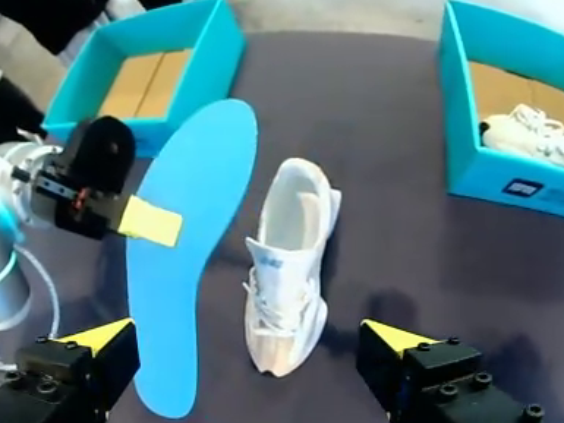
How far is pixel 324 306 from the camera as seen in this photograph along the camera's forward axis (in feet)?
1.35

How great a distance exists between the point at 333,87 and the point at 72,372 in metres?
0.56

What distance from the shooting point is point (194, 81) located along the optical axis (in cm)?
44.7

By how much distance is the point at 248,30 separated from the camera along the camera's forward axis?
175.3 cm

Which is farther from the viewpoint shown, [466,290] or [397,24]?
[397,24]

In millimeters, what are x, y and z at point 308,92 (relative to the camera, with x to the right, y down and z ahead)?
(51, -215, 531)

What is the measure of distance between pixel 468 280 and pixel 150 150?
572 mm

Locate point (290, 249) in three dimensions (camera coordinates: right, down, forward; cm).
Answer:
(1.1, 4.6, 37.0)

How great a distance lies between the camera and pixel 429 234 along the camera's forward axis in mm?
419

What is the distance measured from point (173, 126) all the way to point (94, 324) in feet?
1.36

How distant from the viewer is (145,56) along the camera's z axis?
666 millimetres

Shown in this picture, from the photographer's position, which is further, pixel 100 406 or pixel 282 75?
pixel 282 75

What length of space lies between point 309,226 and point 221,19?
415 mm

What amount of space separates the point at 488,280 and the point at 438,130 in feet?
0.82

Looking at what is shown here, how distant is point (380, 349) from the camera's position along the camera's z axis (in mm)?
98

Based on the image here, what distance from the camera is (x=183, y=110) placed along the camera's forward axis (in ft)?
1.43

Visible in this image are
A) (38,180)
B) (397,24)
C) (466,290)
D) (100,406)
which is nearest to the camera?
(100,406)

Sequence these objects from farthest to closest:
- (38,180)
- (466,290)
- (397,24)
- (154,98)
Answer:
(397,24), (154,98), (466,290), (38,180)

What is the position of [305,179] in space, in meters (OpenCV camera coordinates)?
(0.029, -0.039, 0.376)

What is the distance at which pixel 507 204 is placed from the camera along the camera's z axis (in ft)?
1.30

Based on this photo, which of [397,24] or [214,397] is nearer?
[214,397]

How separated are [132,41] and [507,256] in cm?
89.5

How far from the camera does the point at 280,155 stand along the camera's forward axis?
0.51 metres
